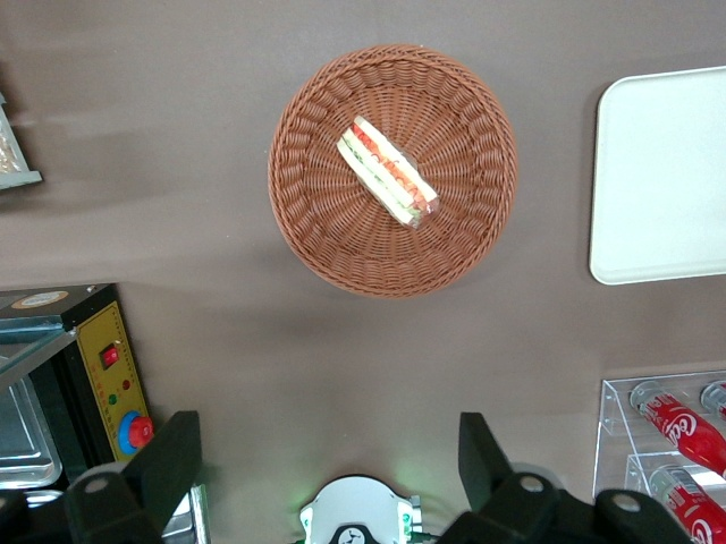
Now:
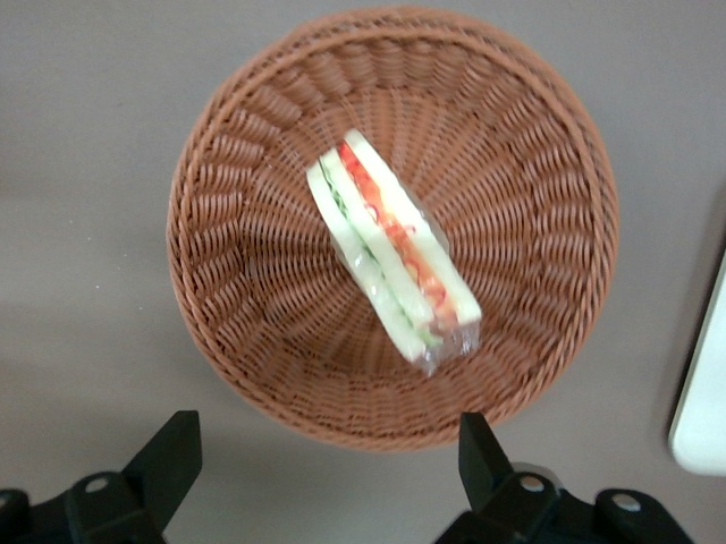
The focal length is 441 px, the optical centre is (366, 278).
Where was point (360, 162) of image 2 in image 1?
[364, 133]
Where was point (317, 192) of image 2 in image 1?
[344, 153]
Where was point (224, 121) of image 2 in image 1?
[290, 125]
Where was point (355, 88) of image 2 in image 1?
[354, 92]
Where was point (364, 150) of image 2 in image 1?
[365, 125]
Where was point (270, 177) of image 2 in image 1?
[316, 151]
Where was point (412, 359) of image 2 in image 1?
[406, 223]
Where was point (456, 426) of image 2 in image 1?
[447, 274]
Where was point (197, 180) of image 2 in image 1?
[281, 160]
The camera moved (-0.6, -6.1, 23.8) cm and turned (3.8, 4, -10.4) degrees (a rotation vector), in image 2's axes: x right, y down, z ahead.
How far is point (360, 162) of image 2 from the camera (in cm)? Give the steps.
Same point in image 1: (364, 133)
Lens distortion: small
Without the rotation = (364, 133) rotated by (-3.8, -4, 10.4) degrees = (357, 164)
Shift in x = 357 - 360 = -3 px, too small to triangulate
Estimated depth ≈ 26.6 cm
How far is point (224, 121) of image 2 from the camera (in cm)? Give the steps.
Same point in image 1: (290, 125)
Lens distortion: small
Without the rotation = (290, 125) rotated by (-3.8, -4, 10.4) degrees = (286, 142)
Shift in x = 286 - 224 = 62 px
Pixels from centre = 286 - 366 = -80 px
Depth = (focal length * move right - pixels from centre * move ahead) / shift = (441 * (-0.6) - (-80) * 23.8) / 62 = (-264.6 - (-1904)) / 62 = 1639.4 / 62 = 26.4 cm
